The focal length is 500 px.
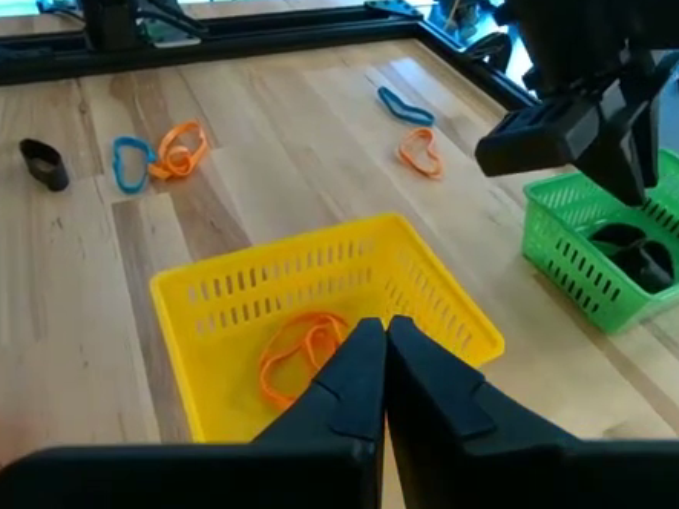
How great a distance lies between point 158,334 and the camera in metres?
0.301

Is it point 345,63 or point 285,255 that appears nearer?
point 285,255

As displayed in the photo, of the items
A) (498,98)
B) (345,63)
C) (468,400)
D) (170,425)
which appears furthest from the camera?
(345,63)

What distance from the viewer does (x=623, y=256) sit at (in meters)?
0.350

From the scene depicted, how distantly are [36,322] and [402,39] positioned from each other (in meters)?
0.546

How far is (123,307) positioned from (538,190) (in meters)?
0.288

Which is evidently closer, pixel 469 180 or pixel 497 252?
pixel 497 252

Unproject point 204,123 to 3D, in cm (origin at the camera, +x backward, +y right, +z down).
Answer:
(-47.1, -12.8, -12.4)

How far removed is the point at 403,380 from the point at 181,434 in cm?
21.4

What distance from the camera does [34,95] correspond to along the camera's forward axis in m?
0.481

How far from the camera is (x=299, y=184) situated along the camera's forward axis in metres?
0.416

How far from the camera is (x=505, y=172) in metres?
0.255

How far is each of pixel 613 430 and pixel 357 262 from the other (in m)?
0.176

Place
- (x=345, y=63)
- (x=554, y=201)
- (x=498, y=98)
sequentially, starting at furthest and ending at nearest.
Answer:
(x=345, y=63) → (x=498, y=98) → (x=554, y=201)

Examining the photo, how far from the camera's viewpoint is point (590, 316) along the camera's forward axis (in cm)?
33.1

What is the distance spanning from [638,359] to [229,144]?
36.0cm

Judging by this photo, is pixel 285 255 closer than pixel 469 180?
Yes

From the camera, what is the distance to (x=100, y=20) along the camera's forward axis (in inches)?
19.54

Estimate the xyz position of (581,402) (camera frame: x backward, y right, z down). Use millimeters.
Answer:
(-291, 143, 87)

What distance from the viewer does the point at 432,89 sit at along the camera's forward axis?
55.7 centimetres

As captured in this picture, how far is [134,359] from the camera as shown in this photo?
0.944ft

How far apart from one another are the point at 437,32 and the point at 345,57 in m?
0.129

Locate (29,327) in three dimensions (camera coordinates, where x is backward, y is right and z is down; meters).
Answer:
(-0.297, -0.186, 0.044)
